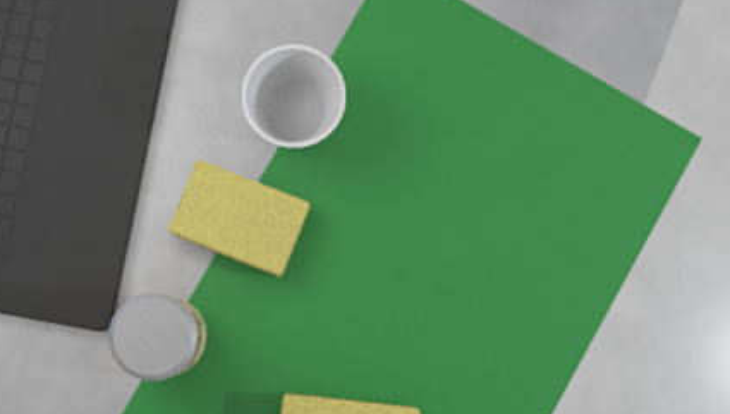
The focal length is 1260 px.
Guess how far the cup located at (292, 95) is from the lens. Round it. Answer in a sentence.
Answer: The cup located at (292, 95) is at a depth of 109 cm.
Let me know the depth of pixel (279, 215). Round it. Answer in a sentence.
Answer: The range from the camera to pixel (279, 215) is 105 cm.
Estimate the camera's range to pixel (416, 378). Round it. Answer in a sentence.
Answer: From the viewpoint of this photo, pixel (416, 378) is 107 cm away.
What's the camera depth reading for pixel (33, 100)? Round it. Answer in a sentence.
Answer: The distance between the lens and pixel (33, 100) is 107 cm.
